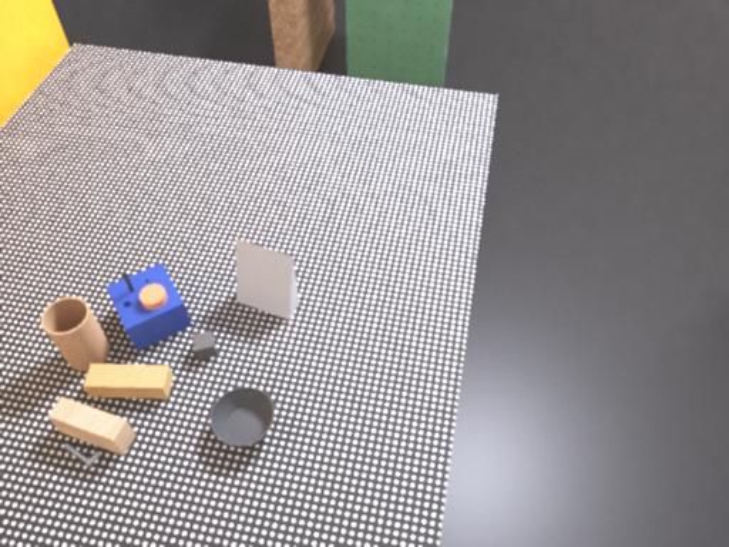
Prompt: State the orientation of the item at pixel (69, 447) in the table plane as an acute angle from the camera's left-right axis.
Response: around 32°

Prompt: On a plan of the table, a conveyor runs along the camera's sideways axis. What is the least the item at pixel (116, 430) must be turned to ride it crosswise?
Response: around 70°

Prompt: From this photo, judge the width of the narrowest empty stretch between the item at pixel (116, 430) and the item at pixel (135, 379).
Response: around 28 mm

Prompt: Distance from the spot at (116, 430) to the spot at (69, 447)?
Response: around 83 mm

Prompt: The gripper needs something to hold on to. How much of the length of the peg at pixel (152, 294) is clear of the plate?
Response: around 13 mm

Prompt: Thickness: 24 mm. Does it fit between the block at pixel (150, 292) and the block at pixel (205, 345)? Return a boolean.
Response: true

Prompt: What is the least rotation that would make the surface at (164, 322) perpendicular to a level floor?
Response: around 0°

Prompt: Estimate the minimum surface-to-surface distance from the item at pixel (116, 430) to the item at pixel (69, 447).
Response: around 8 mm

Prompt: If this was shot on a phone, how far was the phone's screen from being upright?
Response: around 51°

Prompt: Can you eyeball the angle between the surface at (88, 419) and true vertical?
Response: around 90°

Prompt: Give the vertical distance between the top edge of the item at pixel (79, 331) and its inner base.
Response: around 92 mm

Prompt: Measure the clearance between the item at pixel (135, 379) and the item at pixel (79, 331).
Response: around 11 mm

